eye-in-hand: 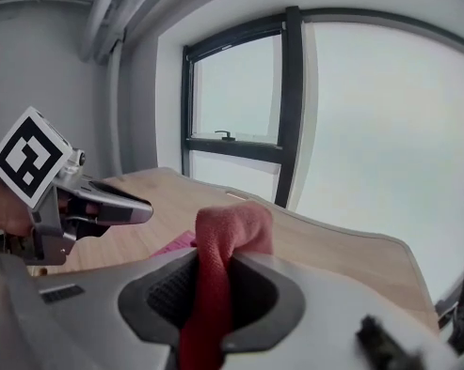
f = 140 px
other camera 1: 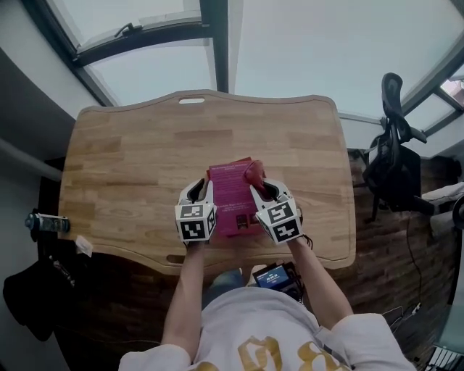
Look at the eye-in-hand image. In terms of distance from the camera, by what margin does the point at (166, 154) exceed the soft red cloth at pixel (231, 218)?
~102.3 cm
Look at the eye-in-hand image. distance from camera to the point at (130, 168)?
~139.9 cm
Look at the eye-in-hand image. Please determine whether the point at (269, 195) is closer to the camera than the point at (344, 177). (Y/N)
N
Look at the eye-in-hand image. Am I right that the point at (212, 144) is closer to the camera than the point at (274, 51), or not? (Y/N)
N
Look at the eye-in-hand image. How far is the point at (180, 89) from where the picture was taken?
~104.5 cm
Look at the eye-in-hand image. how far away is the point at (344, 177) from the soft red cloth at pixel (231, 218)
~86.9 cm
